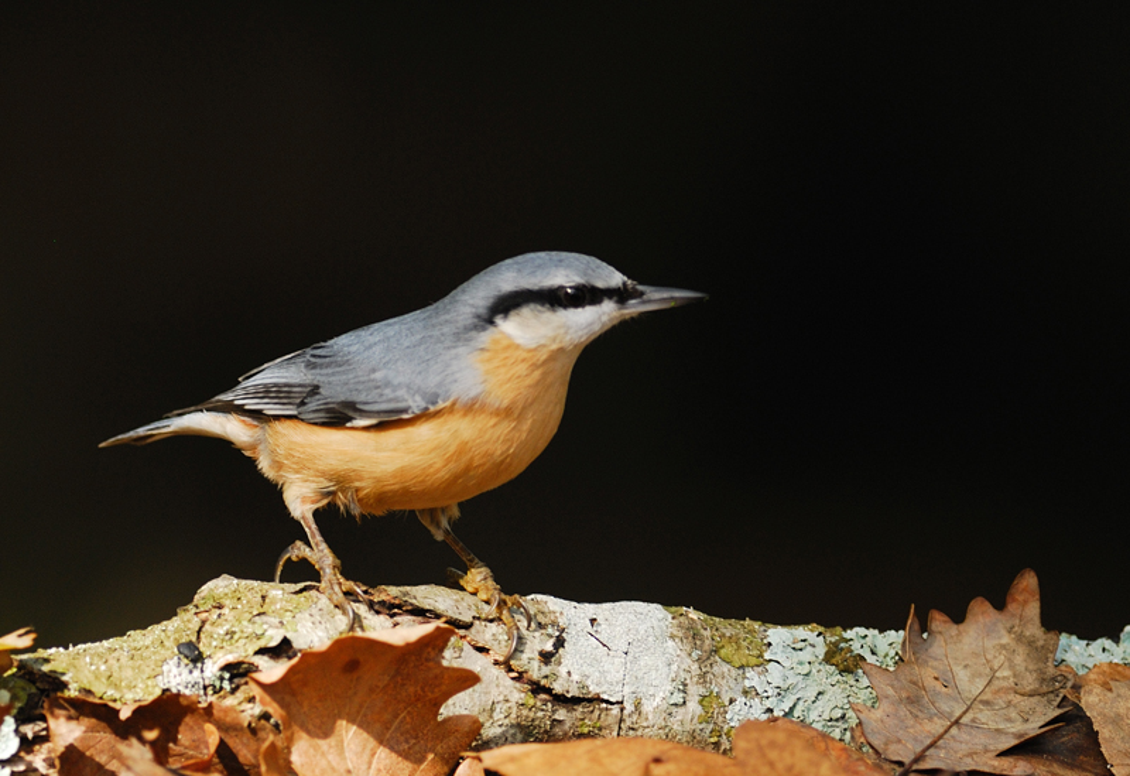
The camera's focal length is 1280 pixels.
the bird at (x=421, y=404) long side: 13.2 centimeters.
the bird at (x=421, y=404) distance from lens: 26.8 centimeters.
